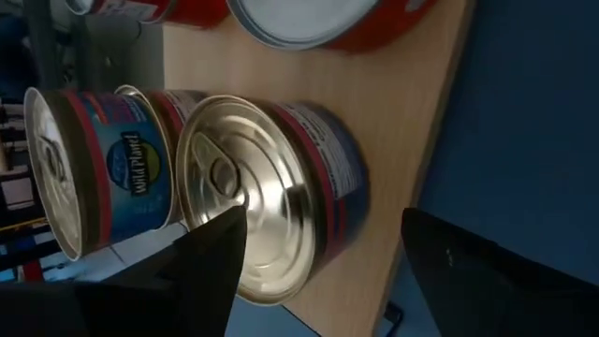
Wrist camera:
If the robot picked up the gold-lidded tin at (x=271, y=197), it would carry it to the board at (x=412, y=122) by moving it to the right in the frame.
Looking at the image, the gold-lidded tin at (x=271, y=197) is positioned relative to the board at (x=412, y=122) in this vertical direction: down.
